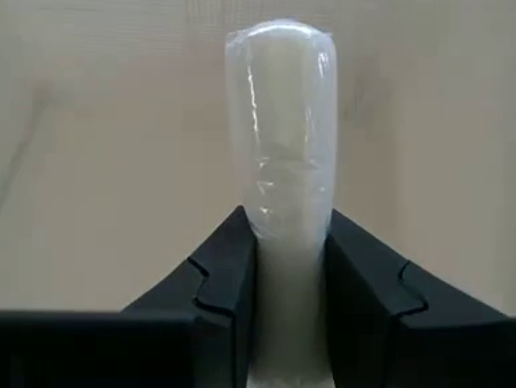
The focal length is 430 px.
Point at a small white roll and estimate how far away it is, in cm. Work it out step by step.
Pixel: (282, 62)
Edge pixels: (245, 204), (332, 201)
Span in pixels = sqrt((332 - 245)^2 + (204 - 201)^2) = 87 px
True span ≈ 1.8 cm
Depth = focal length * true span / span in pixels = 430 * 1.8 / 87 = 8.9 cm
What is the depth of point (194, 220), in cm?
29.6
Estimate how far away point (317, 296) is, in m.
0.09
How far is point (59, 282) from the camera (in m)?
0.28
